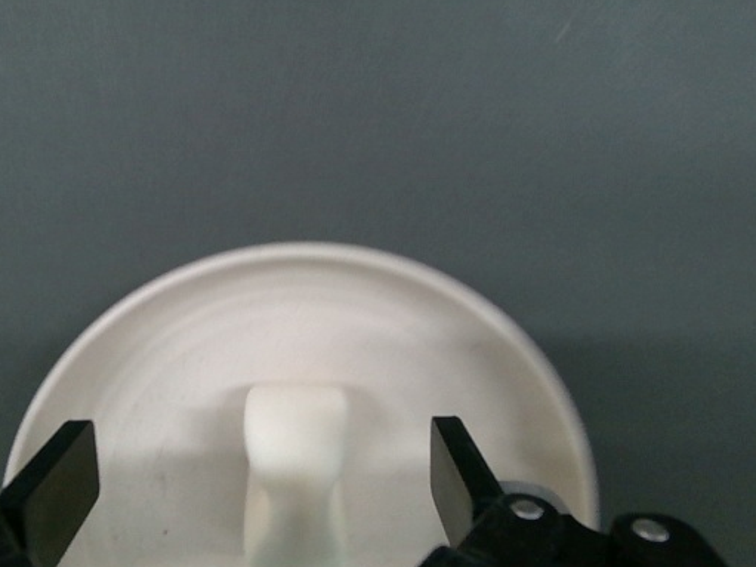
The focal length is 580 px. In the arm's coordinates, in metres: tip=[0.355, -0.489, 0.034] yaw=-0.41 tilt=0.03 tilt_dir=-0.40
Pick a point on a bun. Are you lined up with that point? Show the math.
Bun: at (296, 490)
Where the gripper would land: (269, 405)
Gap right in the picture ≈ 0.009 m
Gap up in the picture ≈ -0.028 m
Picture right, in the arm's axes = (cos(yaw), sin(yaw)) = (cos(-0.41), sin(-0.41)) = (0.917, -0.399)
Picture up, in the arm's axes = (-sin(yaw), cos(yaw)) = (0.399, 0.917)
Move = gap right × picture right + gap up × picture up = 0.009 × (0.917, -0.399) + (-0.028) × (0.399, 0.917) = (-0.003, -0.029) m
New position = tip + move = (0.355, -0.489) + (-0.003, -0.029) = (0.352, -0.518) m
Distance to move = √((-0.003)² + (-0.029)²) = 0.029 m
Lined up (within 0.02 m)? 0.029 ≥ 0.02, so no
